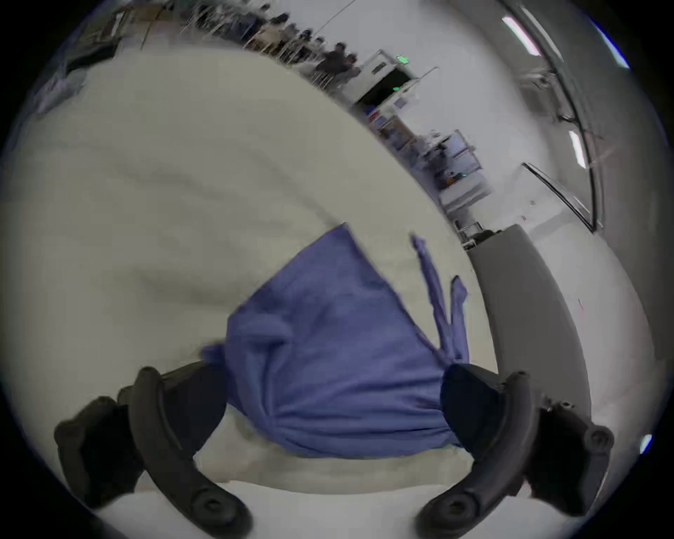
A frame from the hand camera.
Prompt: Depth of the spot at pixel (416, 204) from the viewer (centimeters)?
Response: 78.8 cm

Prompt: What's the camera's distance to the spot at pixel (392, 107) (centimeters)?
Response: 463.9 cm

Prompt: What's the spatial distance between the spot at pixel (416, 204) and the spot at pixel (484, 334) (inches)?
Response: 30.1 in

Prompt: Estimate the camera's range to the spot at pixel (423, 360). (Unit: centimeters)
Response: 30.9 cm

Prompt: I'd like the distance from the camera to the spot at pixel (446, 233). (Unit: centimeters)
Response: 108.0 cm

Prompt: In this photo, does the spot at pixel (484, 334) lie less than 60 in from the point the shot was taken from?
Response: yes

